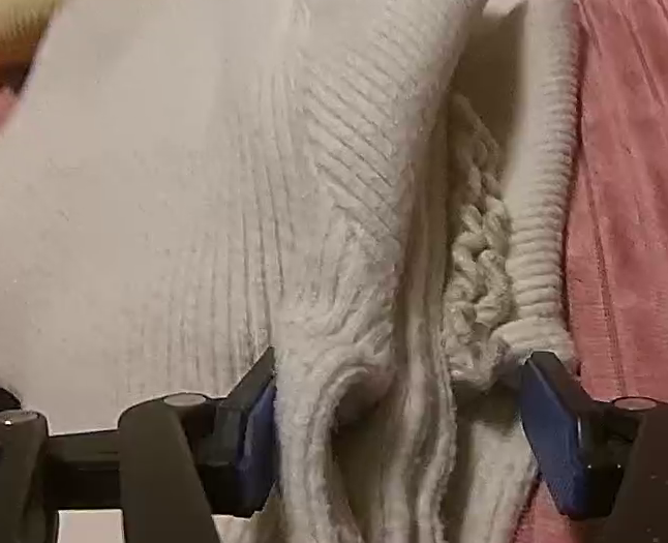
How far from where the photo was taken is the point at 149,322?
0.554ft

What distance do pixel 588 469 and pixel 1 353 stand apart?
16.2 cm

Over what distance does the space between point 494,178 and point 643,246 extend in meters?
0.040

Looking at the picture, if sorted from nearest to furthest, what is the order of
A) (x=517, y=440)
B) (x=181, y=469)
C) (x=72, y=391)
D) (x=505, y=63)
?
(x=181, y=469), (x=517, y=440), (x=72, y=391), (x=505, y=63)

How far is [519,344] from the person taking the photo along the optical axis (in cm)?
14.4

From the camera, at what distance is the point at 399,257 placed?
0.137 m

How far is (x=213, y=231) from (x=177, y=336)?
0.084 ft

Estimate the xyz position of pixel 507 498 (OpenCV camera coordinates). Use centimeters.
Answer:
(3.3, 4.5, 14.5)

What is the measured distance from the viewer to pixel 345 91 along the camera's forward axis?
0.157 metres

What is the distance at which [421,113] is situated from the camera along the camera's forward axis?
15.2 cm

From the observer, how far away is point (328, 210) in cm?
14.2

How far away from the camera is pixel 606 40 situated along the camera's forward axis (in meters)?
0.217

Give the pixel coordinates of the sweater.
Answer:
[195,192]

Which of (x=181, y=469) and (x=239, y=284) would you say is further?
(x=239, y=284)

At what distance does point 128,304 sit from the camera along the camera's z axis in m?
0.174

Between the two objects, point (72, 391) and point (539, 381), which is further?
point (72, 391)

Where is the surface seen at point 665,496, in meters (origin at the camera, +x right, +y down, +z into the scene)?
(0.034, 0.024, 0.073)
